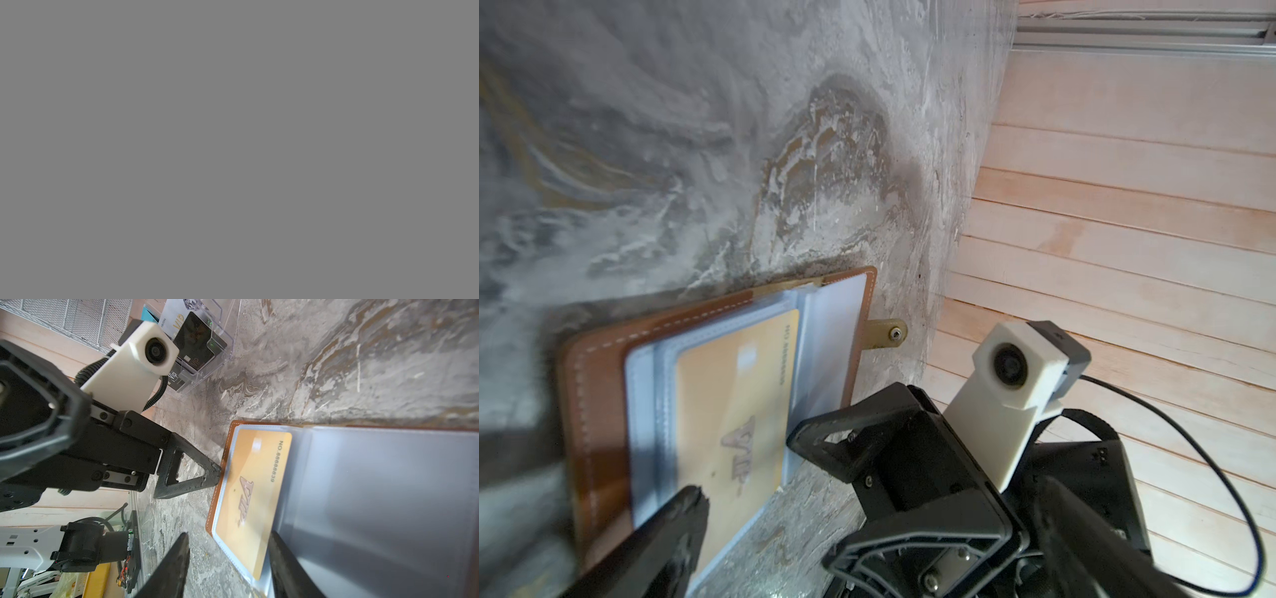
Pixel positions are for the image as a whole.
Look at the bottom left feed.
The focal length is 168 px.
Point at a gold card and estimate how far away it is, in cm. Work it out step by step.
Pixel: (249, 496)
Opposite edges: (236, 557), (265, 431)
Span in the image = sqrt((265 - 236)^2 + (557 - 431)^2) = 129 px
True span ≈ 8.7 cm
Depth = focal length * true span / span in the image = 168 * 8.7 / 129 = 11.3 cm
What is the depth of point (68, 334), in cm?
43.6
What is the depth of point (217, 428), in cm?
19.9
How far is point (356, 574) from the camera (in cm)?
7.3
